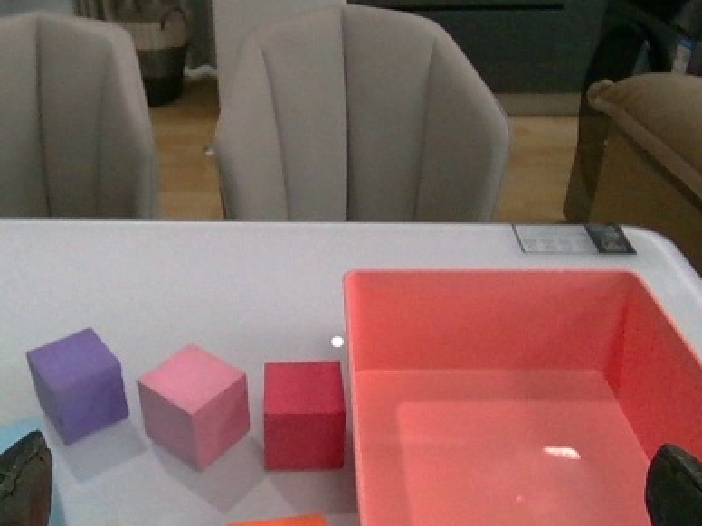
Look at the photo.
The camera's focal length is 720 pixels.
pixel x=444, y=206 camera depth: 113.4 cm
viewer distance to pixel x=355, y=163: 113.8 cm
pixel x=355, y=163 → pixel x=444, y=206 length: 15.3 cm
